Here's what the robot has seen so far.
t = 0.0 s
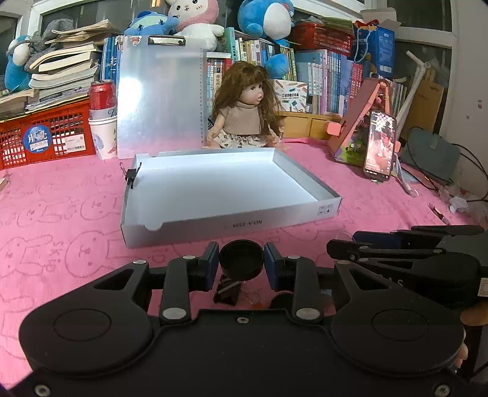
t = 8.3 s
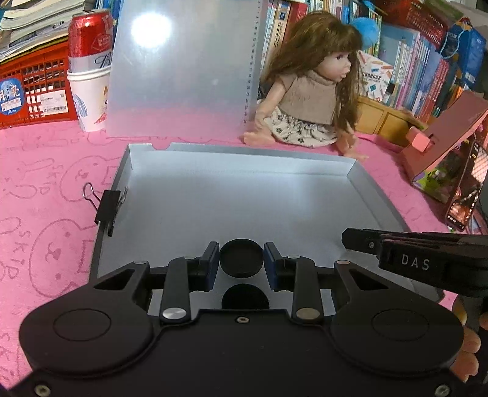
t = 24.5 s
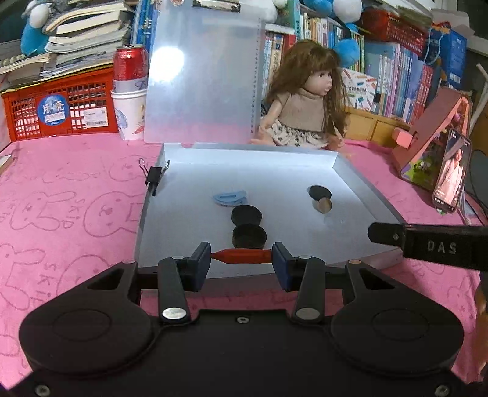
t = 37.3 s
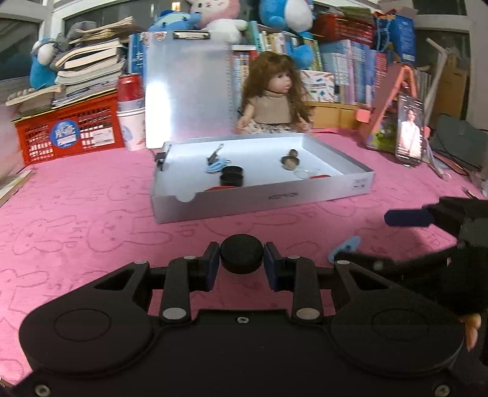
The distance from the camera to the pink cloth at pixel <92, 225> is 23.0 centimeters.
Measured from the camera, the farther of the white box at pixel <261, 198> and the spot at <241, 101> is the spot at <241, 101>.
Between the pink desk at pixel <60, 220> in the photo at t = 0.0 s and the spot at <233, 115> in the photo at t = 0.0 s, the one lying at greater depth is the spot at <233, 115> in the photo at t = 0.0 s.
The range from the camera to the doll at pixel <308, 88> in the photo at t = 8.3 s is 32.0 centimeters.
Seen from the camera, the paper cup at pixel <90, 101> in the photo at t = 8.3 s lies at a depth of 25.0 centimeters.
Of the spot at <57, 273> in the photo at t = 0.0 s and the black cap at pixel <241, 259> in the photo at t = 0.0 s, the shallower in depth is the black cap at pixel <241, 259> in the photo at t = 0.0 s.
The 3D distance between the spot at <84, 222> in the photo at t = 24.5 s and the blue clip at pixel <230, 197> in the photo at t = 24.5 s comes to 17.6 centimeters.
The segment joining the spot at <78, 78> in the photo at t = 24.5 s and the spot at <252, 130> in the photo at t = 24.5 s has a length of 39.1 centimeters.
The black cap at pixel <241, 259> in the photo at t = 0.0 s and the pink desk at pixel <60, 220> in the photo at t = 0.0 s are 28.7 centimeters apart.
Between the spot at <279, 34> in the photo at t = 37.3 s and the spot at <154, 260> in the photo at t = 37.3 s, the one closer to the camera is the spot at <154, 260> in the photo at t = 37.3 s.
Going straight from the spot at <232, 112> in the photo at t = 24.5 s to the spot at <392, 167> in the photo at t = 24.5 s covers 39.9 centimeters.
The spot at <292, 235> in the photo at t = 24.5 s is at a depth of 24.4 centimeters.
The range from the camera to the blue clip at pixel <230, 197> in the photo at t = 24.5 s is 27.0 centimeters.
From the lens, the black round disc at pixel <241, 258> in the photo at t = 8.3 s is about 16.5 centimeters away.
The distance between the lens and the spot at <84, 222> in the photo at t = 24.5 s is 21.4 centimeters.
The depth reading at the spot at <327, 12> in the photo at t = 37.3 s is 56.3 centimeters.
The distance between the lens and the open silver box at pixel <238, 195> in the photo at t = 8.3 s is 23.6 centimeters.
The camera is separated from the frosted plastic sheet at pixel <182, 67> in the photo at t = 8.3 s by 28.2 centimeters.
